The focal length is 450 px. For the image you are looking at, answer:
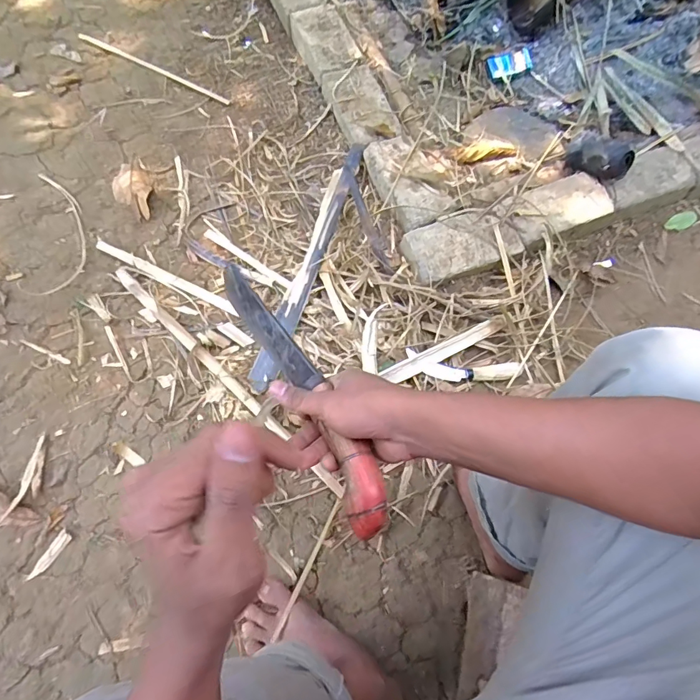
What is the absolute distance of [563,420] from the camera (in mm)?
301

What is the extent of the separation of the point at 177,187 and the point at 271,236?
250mm

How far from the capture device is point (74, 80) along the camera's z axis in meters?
1.088

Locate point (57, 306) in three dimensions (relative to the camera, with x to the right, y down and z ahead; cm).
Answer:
(-54.2, -8.0, 83.1)

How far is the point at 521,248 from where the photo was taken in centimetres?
83.4

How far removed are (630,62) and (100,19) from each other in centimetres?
138.4

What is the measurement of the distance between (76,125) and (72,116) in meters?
0.037

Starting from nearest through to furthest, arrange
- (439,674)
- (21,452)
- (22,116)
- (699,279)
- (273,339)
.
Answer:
(273,339) → (439,674) → (21,452) → (699,279) → (22,116)

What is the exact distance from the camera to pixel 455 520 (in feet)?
2.296

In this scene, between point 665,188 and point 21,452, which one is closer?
point 21,452

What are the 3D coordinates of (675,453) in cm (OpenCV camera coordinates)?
(19.4, 6.1, 26.7)

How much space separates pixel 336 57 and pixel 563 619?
3.619ft

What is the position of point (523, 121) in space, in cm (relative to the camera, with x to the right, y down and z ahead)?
(38.7, -50.7, 99.8)

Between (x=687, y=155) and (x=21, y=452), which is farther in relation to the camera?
(x=687, y=155)

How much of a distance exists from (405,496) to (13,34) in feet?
4.844

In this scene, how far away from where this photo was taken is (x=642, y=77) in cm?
115.0

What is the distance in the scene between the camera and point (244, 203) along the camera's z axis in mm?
927

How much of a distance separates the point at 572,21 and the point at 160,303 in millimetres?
1268

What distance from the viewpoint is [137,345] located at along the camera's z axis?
799mm

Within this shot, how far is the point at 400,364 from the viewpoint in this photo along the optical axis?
2.525 ft

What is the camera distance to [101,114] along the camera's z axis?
100.6cm

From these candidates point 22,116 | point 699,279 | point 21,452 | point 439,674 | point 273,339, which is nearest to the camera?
point 273,339

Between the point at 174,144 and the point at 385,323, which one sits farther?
the point at 174,144
